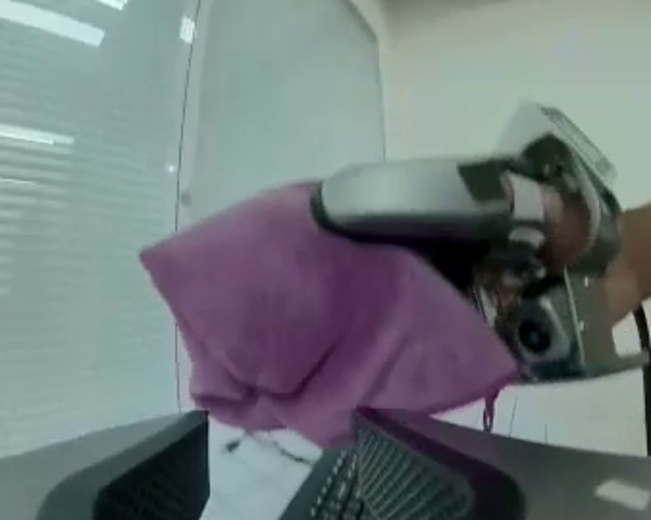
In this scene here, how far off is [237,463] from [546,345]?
0.438 metres

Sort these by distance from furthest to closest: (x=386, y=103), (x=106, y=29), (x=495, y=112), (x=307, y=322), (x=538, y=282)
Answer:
(x=386, y=103)
(x=495, y=112)
(x=106, y=29)
(x=538, y=282)
(x=307, y=322)

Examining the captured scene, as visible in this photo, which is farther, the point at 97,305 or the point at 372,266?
the point at 97,305

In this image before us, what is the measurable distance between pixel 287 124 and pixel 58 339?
755 millimetres

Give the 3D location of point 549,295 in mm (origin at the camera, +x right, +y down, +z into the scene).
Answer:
(117, 17, 134)

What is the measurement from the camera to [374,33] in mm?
1298

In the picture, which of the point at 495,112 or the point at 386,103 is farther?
the point at 386,103

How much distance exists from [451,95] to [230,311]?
1558mm

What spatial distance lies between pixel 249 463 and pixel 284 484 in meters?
0.073

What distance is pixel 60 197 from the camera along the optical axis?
0.340m

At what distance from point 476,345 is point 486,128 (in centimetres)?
139.9

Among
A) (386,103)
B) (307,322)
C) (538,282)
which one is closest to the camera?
(307,322)

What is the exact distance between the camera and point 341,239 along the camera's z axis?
0.421 ft

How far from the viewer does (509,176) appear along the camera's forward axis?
14.0 cm

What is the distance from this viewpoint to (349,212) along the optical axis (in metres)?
0.124

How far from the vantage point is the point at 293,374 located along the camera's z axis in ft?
0.401

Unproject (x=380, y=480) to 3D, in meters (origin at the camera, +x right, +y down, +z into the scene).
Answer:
(0.016, 0.057, 0.065)

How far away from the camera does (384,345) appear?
5.03 inches

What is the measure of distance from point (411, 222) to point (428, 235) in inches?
0.46

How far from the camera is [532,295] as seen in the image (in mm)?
140

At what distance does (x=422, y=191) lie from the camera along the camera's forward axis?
0.127 meters

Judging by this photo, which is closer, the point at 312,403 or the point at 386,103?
the point at 312,403

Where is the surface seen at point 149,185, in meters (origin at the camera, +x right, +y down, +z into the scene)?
(-0.321, -0.141, 0.469)
